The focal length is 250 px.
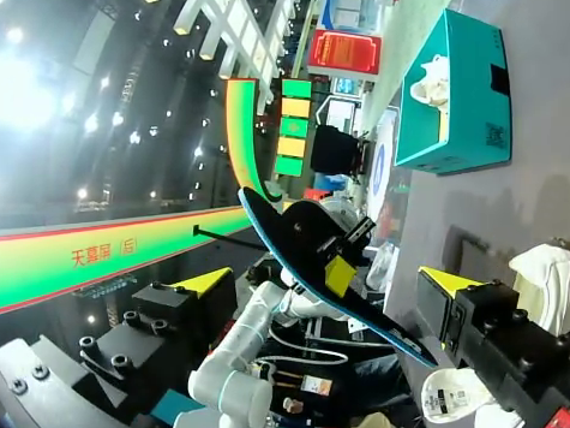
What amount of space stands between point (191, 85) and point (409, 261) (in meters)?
7.471

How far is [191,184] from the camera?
25.030 ft

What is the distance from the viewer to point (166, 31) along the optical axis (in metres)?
4.827

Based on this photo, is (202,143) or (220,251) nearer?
(202,143)

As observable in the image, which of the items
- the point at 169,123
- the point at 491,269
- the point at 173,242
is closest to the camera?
the point at 491,269

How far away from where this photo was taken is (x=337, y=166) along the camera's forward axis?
696.9cm

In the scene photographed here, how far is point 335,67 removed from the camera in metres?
6.628

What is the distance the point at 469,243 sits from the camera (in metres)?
0.432

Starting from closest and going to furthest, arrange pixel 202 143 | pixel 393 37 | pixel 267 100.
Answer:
pixel 393 37 → pixel 202 143 → pixel 267 100

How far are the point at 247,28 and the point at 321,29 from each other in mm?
2530

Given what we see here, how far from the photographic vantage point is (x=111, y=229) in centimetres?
496.9

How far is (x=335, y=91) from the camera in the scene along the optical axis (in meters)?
7.325

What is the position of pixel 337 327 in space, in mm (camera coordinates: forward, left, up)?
(2184, -453, -1075)

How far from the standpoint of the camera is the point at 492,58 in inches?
11.31

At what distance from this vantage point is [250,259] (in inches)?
325.45

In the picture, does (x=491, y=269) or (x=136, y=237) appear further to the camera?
(x=136, y=237)

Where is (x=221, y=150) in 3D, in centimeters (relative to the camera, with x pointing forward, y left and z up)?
(839.4, 223.0, 209.9)

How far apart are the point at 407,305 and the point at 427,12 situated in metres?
3.935

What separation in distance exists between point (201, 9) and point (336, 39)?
424.3cm

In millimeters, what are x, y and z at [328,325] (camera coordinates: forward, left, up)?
(2214, -368, -1054)

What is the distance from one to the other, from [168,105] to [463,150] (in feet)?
23.606

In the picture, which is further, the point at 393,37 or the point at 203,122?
the point at 203,122

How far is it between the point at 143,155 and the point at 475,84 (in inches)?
273.41
